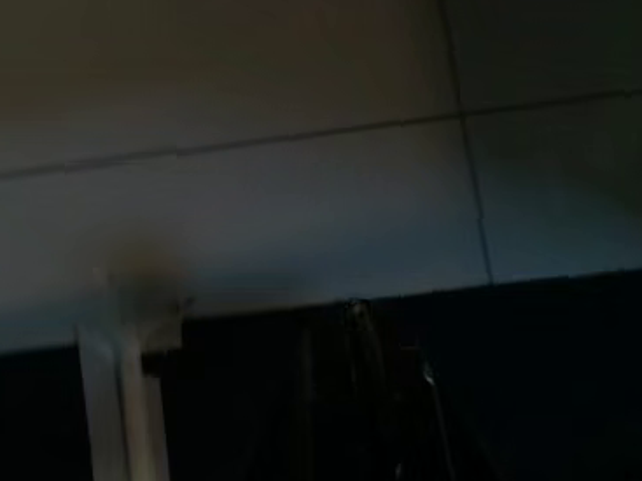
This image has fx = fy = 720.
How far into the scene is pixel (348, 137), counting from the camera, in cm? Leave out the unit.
66.5
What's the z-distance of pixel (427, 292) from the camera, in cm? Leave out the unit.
62.8
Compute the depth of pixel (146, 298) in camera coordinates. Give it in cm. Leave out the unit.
62.3
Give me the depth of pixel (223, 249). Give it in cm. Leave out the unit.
63.4
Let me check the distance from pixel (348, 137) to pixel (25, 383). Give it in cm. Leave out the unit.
36.6
